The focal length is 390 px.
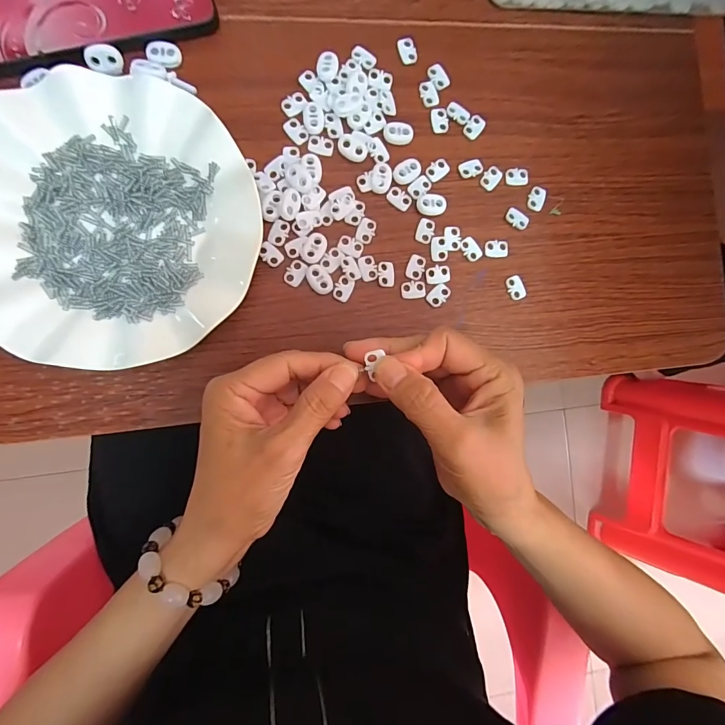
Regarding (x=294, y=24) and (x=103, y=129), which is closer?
(x=103, y=129)

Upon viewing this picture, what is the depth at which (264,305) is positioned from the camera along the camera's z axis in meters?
0.281

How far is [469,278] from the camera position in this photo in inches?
11.92

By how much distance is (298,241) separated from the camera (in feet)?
0.930

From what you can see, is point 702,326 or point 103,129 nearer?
point 103,129

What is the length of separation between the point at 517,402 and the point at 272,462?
0.445 feet

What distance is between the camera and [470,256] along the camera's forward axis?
0.303m

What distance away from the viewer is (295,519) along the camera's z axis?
0.328 m

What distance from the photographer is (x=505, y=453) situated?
20.9 cm

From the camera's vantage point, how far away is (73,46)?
0.843 ft

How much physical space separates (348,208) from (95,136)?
0.173 m

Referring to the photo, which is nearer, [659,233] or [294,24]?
[294,24]

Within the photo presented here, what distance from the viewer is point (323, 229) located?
0.287m

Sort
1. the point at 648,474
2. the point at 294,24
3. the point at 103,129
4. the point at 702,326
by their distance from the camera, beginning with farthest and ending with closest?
the point at 648,474 → the point at 702,326 → the point at 294,24 → the point at 103,129

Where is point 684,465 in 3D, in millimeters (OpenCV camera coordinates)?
(787, 251, 953)

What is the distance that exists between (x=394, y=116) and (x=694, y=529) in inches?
45.95

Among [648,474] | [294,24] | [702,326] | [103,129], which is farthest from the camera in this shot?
[648,474]

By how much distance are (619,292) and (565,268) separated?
51mm

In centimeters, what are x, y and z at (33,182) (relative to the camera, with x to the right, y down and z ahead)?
(-21.3, -11.7, 25.2)

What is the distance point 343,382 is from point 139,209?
0.185 metres

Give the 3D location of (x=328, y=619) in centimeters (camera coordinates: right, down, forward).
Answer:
(-2.6, 19.8, 30.0)

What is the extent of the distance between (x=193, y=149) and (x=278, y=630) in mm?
340

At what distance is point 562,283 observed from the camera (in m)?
0.318
